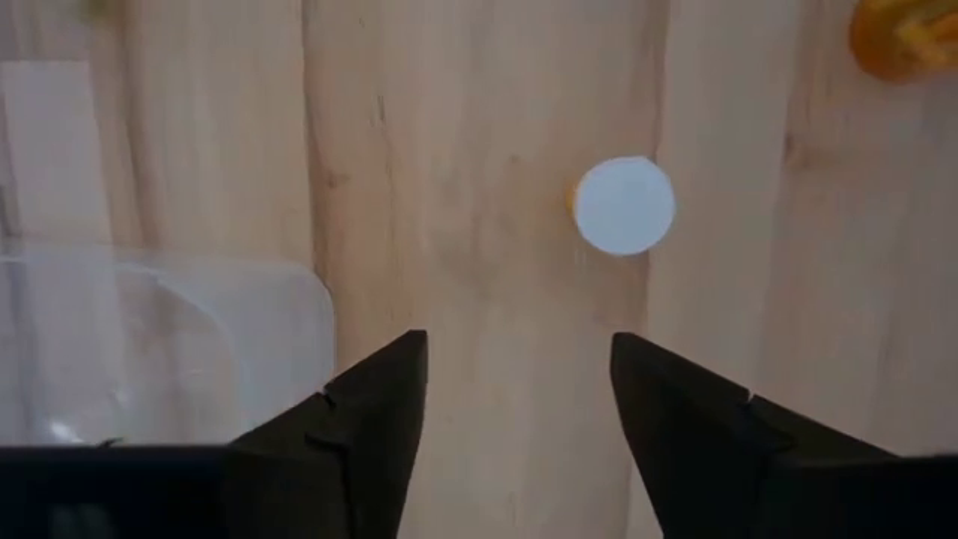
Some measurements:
How far and in which direction is the small amber bottle from the gripper's fingertips? Give it as x, y, z in cm using camera axes x right, y down, z forward. Answer: (12.7, -9.9, 4.7)
